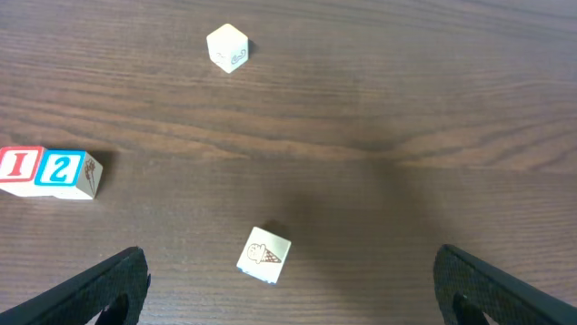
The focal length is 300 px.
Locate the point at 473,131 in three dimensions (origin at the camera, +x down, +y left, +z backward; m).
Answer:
(-0.033, -0.196, -0.311)

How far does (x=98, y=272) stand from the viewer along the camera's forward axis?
0.077 metres

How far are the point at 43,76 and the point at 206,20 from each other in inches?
6.90

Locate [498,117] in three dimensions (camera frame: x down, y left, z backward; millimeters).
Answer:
(-49, -231, -323)

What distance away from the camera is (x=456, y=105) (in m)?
0.324

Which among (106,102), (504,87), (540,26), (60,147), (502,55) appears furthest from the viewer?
(540,26)

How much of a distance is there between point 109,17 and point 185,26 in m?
0.085

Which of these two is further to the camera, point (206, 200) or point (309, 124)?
point (309, 124)

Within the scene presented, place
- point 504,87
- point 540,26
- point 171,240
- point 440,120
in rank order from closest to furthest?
point 171,240
point 440,120
point 504,87
point 540,26

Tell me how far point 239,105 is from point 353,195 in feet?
0.461

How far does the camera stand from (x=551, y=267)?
25.7cm

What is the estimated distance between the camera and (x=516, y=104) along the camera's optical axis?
334 mm

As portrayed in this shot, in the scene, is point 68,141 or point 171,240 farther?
point 68,141

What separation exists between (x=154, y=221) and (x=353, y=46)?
28.2 cm

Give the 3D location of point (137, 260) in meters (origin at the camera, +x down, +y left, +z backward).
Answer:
(0.031, 0.048, -0.093)

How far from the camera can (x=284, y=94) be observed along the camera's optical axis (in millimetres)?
306

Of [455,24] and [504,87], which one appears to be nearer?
[504,87]

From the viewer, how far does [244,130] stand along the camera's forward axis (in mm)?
283

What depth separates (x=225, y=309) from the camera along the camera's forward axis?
0.217 metres

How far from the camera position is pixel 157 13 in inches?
13.20

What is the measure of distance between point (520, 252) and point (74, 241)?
37.3cm

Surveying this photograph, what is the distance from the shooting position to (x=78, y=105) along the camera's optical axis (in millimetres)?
275

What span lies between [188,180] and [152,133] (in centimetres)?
6.0
